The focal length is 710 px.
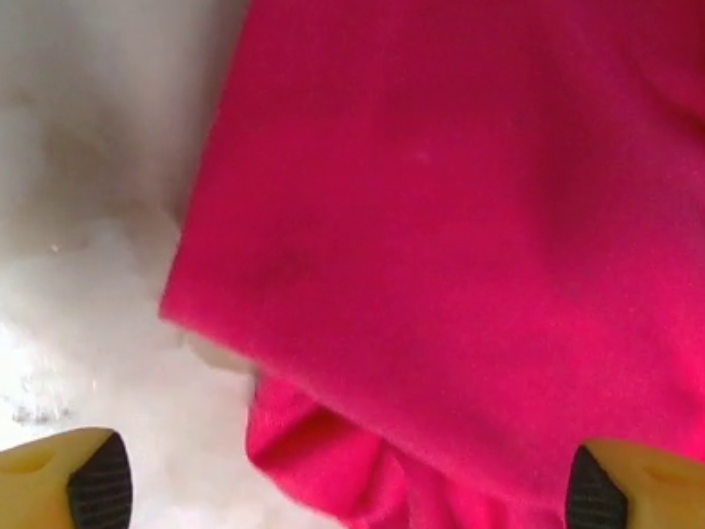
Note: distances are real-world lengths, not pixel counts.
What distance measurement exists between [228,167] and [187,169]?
0.010 meters

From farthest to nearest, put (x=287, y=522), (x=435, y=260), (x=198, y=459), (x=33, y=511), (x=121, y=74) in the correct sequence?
(x=287, y=522)
(x=198, y=459)
(x=435, y=260)
(x=121, y=74)
(x=33, y=511)

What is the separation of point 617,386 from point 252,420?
0.073m

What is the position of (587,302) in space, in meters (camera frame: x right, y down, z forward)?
(0.044, 0.007, 0.135)

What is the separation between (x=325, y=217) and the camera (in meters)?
0.115

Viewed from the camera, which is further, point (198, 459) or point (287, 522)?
point (287, 522)

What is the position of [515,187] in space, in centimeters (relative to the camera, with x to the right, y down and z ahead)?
(2.9, -1.4, 12.4)

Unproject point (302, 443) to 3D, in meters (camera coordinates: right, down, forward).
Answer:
(-0.010, 0.034, 0.138)

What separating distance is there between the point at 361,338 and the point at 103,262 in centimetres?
4.4

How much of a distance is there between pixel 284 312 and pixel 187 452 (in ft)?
0.156

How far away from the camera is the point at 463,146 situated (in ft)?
0.388

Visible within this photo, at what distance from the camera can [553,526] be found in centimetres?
14.9

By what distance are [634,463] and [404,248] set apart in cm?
5.0

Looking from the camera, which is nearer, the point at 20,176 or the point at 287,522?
the point at 20,176

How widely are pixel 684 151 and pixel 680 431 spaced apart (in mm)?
61

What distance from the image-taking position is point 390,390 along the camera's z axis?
122 mm

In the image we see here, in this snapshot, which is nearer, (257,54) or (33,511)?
(33,511)

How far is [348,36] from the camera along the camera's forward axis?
0.349ft

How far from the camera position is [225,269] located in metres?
0.111

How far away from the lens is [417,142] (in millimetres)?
116

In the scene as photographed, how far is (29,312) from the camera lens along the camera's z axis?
11.5 centimetres

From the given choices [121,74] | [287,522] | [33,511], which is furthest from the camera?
[287,522]

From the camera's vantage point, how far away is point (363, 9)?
0.347 ft
